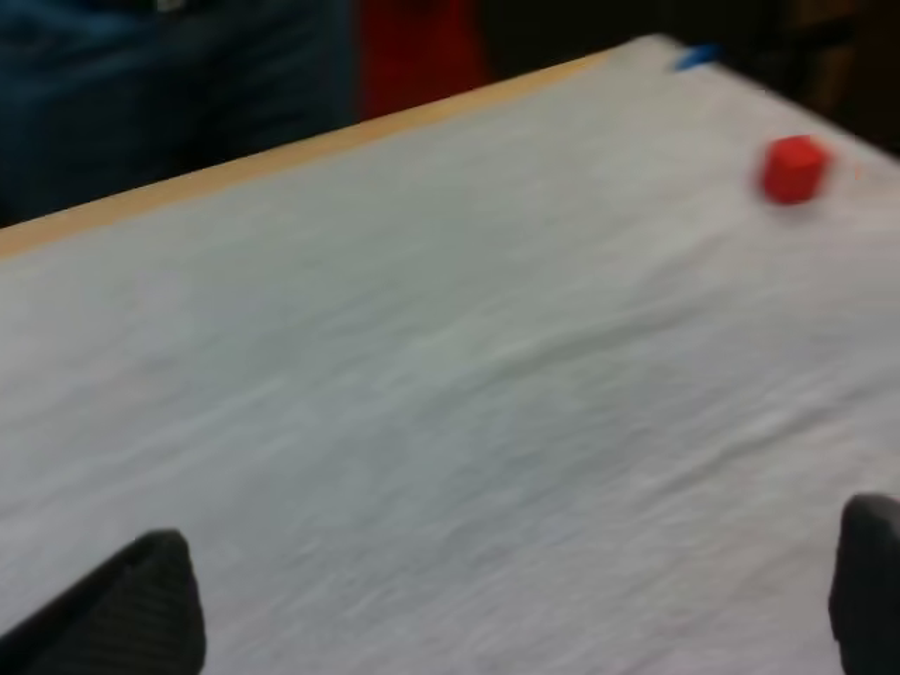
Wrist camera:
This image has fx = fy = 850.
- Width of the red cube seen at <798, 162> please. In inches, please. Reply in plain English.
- That'd be about 2 in.
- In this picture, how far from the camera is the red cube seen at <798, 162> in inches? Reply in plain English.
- The depth is 27 in.
